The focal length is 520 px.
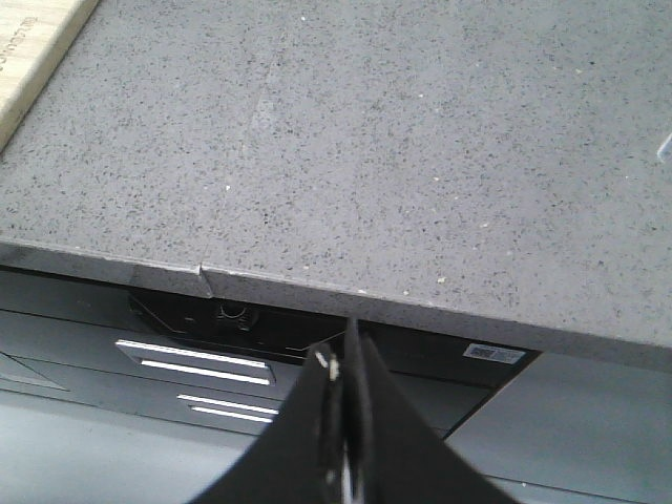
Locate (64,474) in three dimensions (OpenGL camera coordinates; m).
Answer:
(-0.520, -0.454, -1.011)

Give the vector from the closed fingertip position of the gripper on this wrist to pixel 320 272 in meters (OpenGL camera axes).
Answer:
(-0.010, 0.013, -0.185)

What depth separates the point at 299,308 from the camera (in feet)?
1.067

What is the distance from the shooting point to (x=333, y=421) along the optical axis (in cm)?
8.4

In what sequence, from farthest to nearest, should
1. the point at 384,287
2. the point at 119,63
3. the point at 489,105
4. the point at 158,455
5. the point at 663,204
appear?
the point at 158,455 → the point at 119,63 → the point at 489,105 → the point at 663,204 → the point at 384,287

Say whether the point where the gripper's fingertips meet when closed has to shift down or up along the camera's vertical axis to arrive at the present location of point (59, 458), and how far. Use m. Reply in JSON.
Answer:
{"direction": "down", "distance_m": 0.397}

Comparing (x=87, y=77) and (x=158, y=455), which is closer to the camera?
(x=87, y=77)

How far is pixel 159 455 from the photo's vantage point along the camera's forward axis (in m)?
1.020

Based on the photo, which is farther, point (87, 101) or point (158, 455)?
point (158, 455)

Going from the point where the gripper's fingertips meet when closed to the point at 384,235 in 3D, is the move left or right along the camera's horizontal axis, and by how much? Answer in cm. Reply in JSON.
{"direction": "right", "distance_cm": 2.9}

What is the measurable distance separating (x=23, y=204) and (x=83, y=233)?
48 millimetres

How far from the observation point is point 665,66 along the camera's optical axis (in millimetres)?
383

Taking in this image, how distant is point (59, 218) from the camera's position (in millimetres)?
326

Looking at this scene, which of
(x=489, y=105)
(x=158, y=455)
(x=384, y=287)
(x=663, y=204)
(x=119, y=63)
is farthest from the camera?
(x=158, y=455)

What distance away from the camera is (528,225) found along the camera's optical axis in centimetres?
31.6

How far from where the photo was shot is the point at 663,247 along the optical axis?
0.308 m

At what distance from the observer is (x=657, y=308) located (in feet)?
0.948

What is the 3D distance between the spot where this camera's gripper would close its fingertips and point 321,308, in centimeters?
20.3

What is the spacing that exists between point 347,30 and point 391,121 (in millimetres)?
98

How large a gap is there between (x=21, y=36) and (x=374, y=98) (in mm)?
266

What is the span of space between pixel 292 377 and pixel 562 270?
1.119 ft

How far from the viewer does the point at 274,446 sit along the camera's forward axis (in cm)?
7.4

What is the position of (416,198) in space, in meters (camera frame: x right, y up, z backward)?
(0.053, 0.026, -0.327)

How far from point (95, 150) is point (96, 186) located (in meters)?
0.030

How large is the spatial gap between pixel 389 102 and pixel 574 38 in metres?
0.159

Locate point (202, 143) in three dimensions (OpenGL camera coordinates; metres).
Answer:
(-0.089, 0.066, -0.353)
